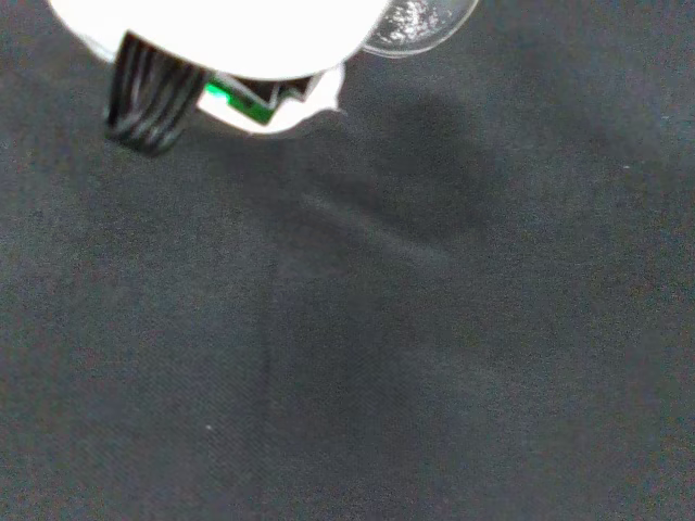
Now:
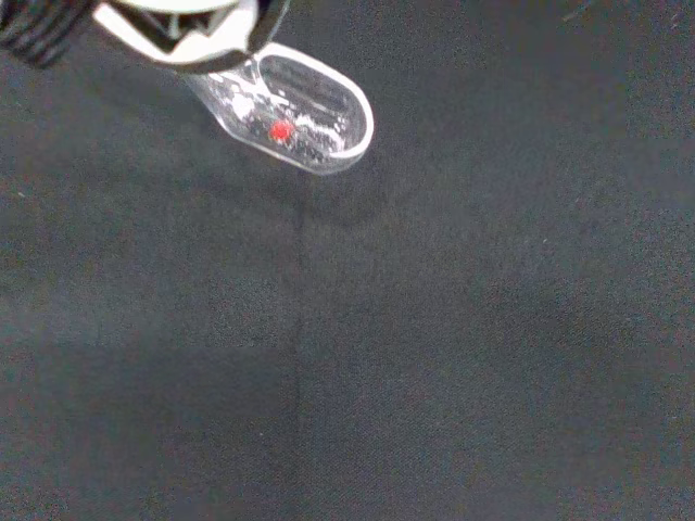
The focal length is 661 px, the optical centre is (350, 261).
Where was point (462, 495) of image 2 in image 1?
out of view
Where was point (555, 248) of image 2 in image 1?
[640, 176]
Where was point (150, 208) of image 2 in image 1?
[64, 95]
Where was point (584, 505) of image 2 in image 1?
out of view
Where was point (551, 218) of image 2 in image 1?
[634, 136]
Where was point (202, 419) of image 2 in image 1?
[120, 401]
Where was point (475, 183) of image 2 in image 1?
[529, 85]
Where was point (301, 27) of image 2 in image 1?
out of view
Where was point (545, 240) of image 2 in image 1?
[626, 165]
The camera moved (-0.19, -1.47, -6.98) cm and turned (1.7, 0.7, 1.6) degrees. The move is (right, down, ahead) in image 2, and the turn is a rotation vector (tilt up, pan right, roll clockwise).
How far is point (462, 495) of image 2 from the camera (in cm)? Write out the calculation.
Same point in image 1: out of view, so can't triangulate
Depth ≈ 20.7 cm
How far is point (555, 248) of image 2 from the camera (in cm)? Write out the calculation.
Same point in image 1: (640, 176)
Lens distortion: small
Without the rotation = (640, 176) rotated by (-1.7, -0.7, -1.6) degrees = (627, 188)
Disparity in x = 627 - 555 = 72 px
Pixels from centre = 627 - 350 = 277 px
Depth = (focal length × move right - pixels from centre × move ahead) / disparity = (661 × (-0.19) - 277 × (-6.98)) / 72 = (-125.59 - (-1933.46)) / 72 = 1807.87 / 72 = 25.1 cm
